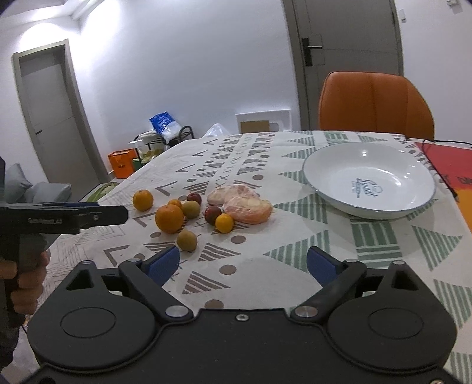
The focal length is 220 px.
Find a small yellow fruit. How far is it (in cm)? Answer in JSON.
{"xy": [223, 223], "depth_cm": 27.5}
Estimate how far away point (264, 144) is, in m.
0.513
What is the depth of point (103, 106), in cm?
214.1
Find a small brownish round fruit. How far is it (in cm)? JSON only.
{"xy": [212, 212], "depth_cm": 29.4}
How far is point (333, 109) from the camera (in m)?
0.668
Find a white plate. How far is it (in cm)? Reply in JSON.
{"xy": [369, 180], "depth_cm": 31.1}
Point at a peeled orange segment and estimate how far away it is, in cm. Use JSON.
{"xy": [246, 209], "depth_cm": 28.3}
